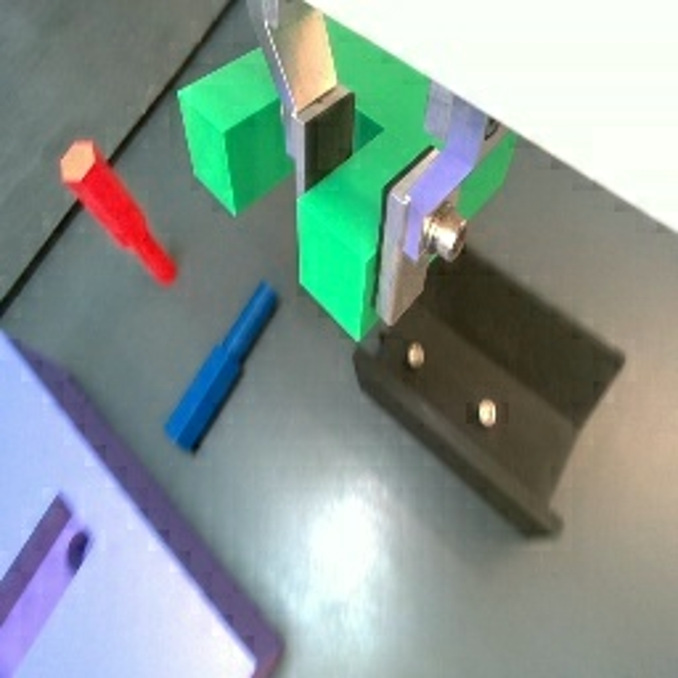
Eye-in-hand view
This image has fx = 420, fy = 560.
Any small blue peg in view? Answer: yes
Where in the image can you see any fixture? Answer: (x=504, y=393)
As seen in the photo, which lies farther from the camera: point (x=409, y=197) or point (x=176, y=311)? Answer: point (x=176, y=311)
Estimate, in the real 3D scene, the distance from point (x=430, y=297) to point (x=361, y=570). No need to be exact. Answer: about 13 centimetres
